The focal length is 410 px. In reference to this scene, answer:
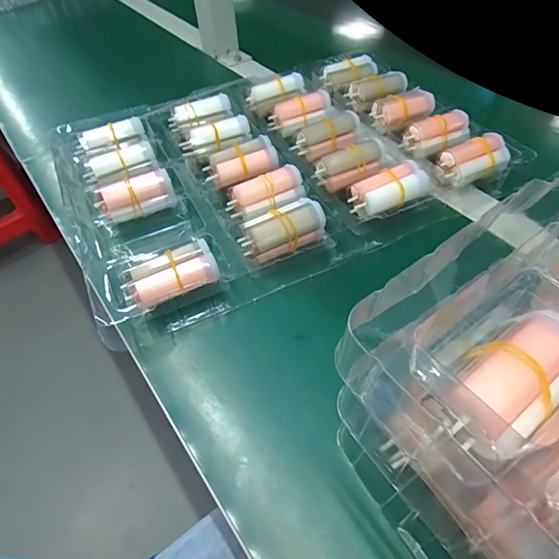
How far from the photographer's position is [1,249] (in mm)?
977

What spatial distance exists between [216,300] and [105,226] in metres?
0.121

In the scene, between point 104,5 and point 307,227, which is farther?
point 104,5

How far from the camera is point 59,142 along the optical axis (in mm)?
411

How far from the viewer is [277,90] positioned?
0.458 m

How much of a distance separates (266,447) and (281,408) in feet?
0.087

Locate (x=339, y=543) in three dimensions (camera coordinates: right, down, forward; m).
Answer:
(0.031, 0.138, 0.212)

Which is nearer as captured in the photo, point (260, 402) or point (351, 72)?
point (260, 402)

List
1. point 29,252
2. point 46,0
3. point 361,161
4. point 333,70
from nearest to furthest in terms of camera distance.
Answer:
point 361,161 < point 333,70 < point 46,0 < point 29,252

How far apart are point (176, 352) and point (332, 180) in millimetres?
203

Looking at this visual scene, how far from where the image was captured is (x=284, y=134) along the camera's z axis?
1.441 ft

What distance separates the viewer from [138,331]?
0.959 ft

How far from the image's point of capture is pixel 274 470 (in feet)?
0.786

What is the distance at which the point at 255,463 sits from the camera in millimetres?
241

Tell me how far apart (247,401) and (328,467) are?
65mm

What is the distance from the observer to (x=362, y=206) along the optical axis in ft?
1.139

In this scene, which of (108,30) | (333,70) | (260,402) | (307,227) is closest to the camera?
(260,402)

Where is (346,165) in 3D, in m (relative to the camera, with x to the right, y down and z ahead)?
(0.061, -0.105, 0.372)

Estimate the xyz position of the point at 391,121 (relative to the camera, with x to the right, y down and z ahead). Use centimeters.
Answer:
(11.6, -16.5, 42.4)

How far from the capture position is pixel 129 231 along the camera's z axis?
36.3cm

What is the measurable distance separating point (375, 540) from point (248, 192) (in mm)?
259

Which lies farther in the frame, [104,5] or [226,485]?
[104,5]

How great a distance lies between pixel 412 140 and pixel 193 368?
301 mm
